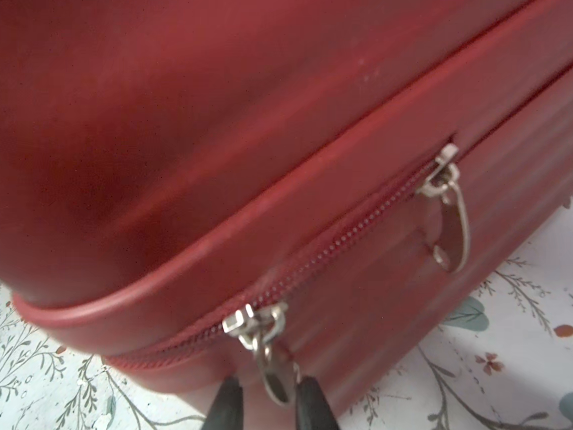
Operator question: is the zipper track to the gripper's left in this view? Return a boolean.

True

From where this photo was taken, how far away is the zipper track in metres? Round it.

The z-distance from the camera to the zipper track is 0.08 m.

